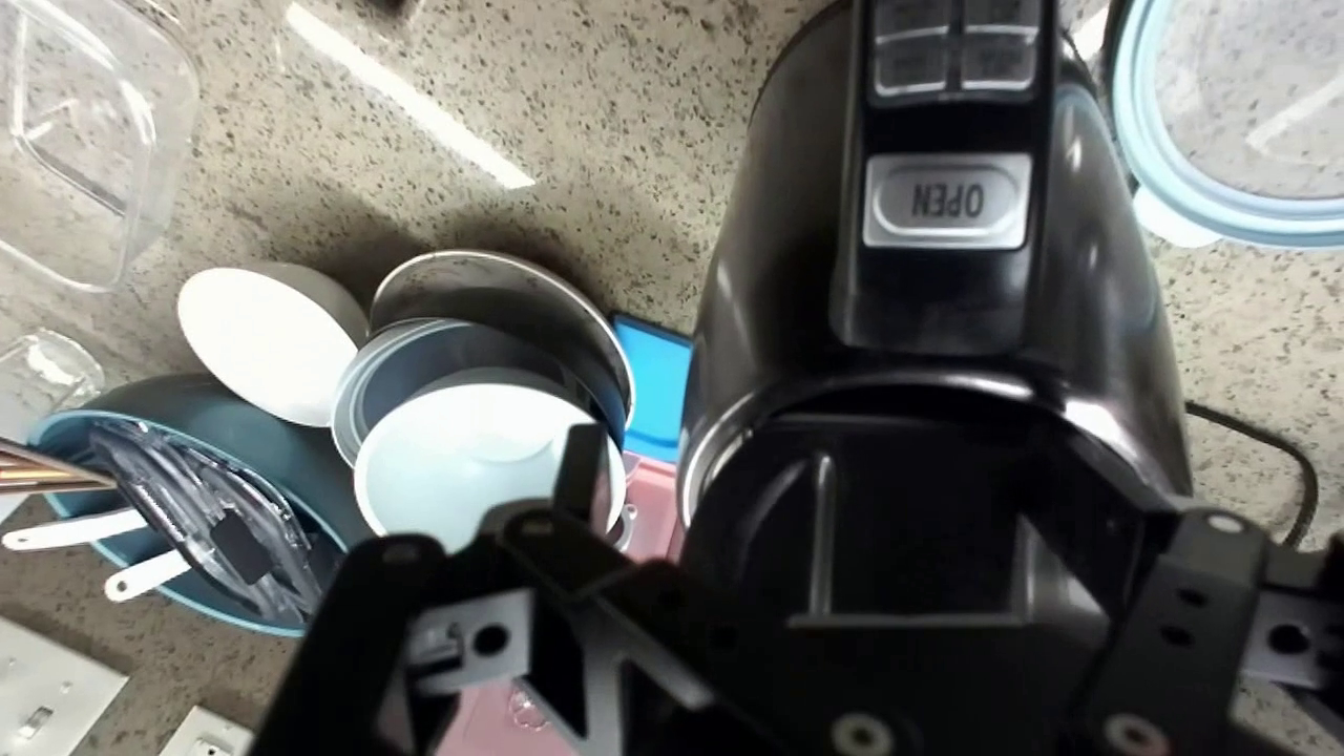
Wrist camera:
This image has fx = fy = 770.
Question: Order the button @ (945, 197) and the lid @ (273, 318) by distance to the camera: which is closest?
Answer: button

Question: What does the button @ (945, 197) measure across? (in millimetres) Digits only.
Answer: 18

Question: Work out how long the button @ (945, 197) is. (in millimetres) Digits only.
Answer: 30

